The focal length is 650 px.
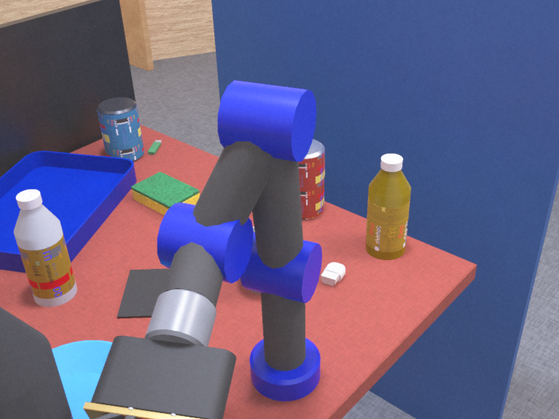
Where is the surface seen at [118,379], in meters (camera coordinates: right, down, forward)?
(-0.128, 0.134, 0.513)

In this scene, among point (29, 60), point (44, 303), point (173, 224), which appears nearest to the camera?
point (173, 224)

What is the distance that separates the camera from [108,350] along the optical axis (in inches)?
31.81

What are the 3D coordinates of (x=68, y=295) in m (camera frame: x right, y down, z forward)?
(-0.297, 0.121, 0.915)

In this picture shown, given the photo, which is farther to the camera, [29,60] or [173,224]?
[29,60]

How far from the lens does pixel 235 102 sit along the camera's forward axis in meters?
0.56

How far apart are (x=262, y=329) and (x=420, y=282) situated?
24.3cm

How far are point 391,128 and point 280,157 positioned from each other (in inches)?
29.75

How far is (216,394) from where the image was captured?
19.83 inches

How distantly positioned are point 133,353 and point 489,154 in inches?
32.83

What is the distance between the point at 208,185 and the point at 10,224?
0.63 m

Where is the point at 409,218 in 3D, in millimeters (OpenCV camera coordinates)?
(271, 20, 1355)

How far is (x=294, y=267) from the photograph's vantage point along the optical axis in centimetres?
66.0

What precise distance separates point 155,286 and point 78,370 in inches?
6.89

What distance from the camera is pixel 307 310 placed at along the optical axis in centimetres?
88.7

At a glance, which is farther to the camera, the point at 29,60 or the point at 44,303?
the point at 29,60

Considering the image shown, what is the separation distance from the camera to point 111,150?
4.055ft

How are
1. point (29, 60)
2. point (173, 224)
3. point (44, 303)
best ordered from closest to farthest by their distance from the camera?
point (173, 224) < point (44, 303) < point (29, 60)

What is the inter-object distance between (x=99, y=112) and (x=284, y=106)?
0.74 m

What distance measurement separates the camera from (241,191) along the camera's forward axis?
0.58 m

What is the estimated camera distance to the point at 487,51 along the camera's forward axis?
108.1 centimetres

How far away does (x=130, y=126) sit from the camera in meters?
1.22
